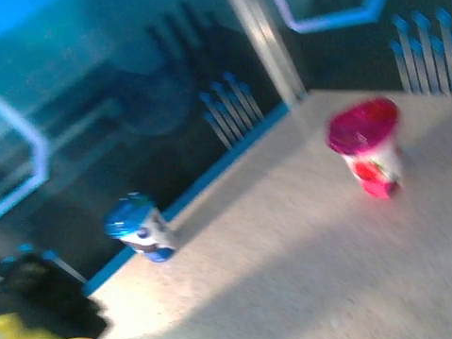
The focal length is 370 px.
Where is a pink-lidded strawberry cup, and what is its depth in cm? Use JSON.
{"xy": [360, 131], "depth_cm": 44.5}
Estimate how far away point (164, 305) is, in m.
0.575
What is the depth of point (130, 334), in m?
0.566
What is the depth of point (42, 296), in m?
0.198
